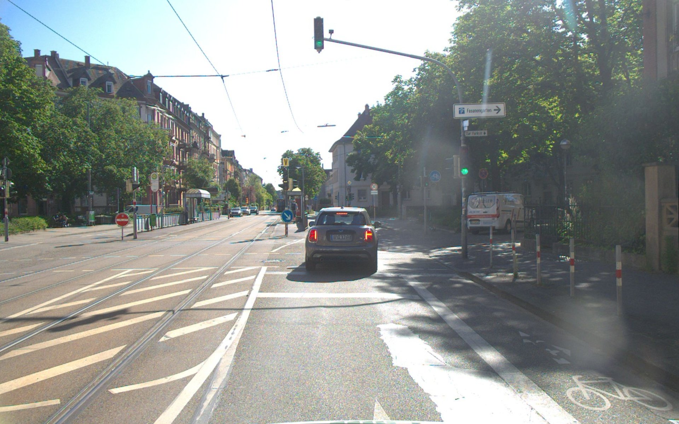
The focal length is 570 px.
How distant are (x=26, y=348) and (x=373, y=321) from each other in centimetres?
406

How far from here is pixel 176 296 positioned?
31.4ft

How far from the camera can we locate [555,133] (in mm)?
41165

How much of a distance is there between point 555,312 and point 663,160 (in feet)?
16.7

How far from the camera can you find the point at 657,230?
11323mm

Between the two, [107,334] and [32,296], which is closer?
[107,334]

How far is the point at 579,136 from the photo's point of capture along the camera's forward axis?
1286 centimetres

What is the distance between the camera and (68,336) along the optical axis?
6.75 m

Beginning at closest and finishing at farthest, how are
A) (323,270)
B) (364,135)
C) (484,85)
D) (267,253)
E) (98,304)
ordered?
(98,304), (323,270), (267,253), (484,85), (364,135)

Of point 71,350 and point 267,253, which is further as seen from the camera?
point 267,253

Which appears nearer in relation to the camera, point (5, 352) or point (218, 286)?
point (5, 352)

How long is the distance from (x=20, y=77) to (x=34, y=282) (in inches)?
1219

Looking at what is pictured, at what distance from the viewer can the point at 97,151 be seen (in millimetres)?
46694

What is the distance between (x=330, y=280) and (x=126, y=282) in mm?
4131

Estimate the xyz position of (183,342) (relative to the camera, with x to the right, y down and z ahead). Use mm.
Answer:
(-1800, 1422, 6341)

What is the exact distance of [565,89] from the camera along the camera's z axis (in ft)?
81.4

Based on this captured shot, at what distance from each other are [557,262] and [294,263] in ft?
21.3

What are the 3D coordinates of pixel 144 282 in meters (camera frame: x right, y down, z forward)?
(-4.02, 1.42, 11.43)

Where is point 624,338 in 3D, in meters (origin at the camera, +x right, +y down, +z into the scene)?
(3.12, 1.38, 6.37)

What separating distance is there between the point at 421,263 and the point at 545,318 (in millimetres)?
7202

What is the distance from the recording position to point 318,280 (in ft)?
38.2

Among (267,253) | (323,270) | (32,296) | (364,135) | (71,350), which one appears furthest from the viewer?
(364,135)

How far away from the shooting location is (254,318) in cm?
773
